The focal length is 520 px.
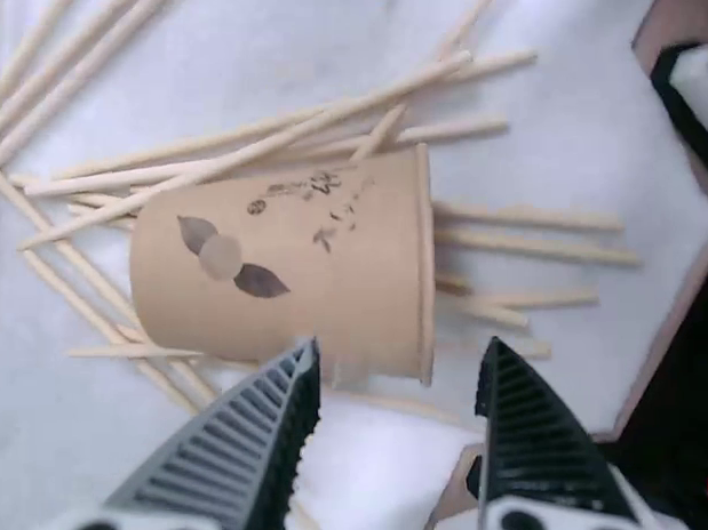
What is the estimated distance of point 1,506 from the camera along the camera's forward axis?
10.59 inches

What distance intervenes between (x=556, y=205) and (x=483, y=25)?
0.07m

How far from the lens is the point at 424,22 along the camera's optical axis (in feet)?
0.62

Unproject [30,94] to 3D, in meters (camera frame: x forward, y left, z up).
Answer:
(0.211, 0.132, 0.070)

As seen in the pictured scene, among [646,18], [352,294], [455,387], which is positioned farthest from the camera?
[455,387]

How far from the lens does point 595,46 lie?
18.4 cm

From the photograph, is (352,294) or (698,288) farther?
(698,288)

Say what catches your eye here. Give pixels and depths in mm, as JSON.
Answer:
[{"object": "scattered wooden chopsticks", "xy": [533, 217], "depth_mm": 199}, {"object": "paper cup", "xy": [281, 264], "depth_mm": 138}]

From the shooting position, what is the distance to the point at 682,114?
185 mm

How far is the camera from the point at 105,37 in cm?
20.3

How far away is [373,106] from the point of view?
19.8cm

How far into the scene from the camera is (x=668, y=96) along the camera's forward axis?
18.4cm

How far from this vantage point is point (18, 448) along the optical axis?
10.14 inches

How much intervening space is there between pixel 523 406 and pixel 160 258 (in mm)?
104

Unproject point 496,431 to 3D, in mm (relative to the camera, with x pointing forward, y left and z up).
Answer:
(95, -26, -31)

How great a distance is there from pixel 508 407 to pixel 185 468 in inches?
2.37

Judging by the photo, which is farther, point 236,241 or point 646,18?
point 646,18

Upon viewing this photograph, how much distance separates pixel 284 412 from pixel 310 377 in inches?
0.71
